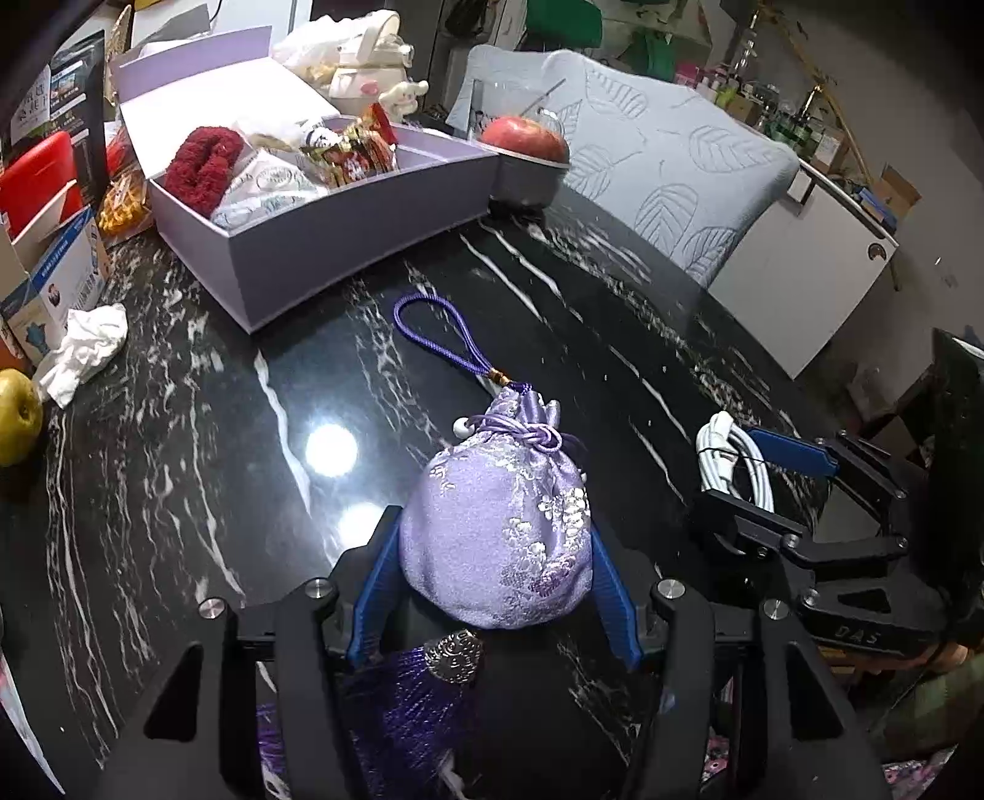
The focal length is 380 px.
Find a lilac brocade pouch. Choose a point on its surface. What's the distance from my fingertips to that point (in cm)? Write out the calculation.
Where the fingertips would meet: pixel (489, 514), depth ≈ 13.1 cm
Lilac brocade pouch: pixel (497, 515), depth ≈ 9.9 cm
Forward = object depth − fingertip depth = 9.9 − 13.1 = -3.2 cm
Right of the fingertips ≈ 0.2 cm
Down from the fingertips ≈ -0.8 cm
Distance = √(forward² + right² + down²) = √((-3.2)² + 0.2² + (-0.8)²) = 3.3 cm
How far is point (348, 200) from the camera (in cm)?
17.1
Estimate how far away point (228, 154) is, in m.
0.190
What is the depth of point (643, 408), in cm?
19.1
